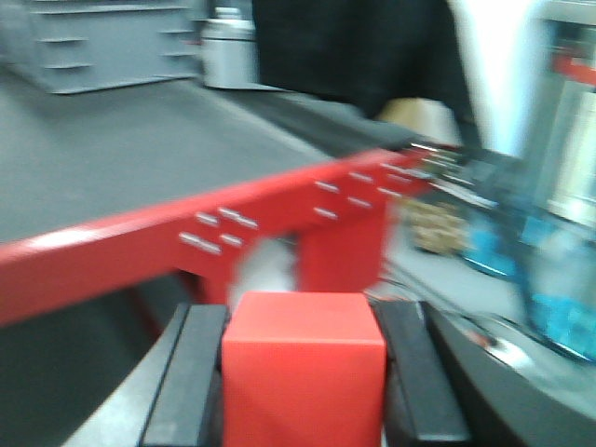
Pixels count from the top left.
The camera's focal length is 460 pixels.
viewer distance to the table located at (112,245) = 61 cm
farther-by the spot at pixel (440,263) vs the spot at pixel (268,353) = 200 cm
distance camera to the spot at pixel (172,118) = 110 cm
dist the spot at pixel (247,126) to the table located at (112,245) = 54 cm
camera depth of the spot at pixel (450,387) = 8 cm
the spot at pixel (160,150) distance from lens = 90 cm
